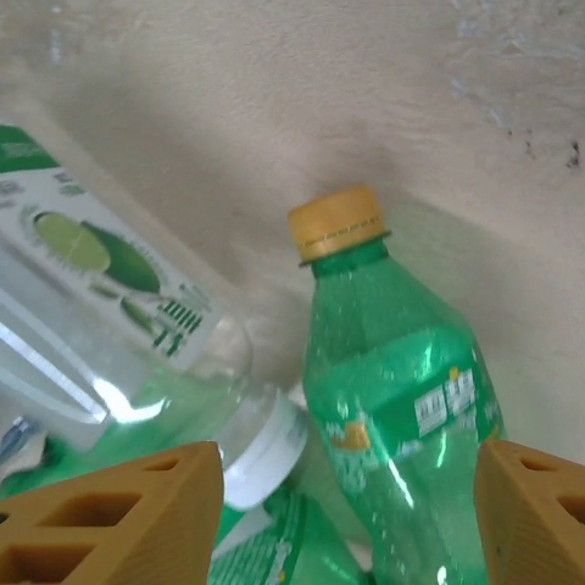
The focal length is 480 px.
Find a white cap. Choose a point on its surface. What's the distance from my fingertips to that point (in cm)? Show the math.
Where the fingertips would meet: pixel (349, 462), depth: about 9.4 cm
White cap: pixel (260, 469), depth: about 15.0 cm
Forward = object depth - fingertip depth = 15.0 - 9.4 = 5.6 cm
Right of the fingertips: about -2.7 cm
Down from the fingertips: about 2.3 cm
Straight-line distance = sqrt(forward^2 + right^2 + down^2) = sqrt(5.6^2 + (-2.7)^2 + 2.3^2) = 6.6 cm
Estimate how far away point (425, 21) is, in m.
0.16
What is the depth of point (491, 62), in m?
0.16
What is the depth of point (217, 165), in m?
0.17
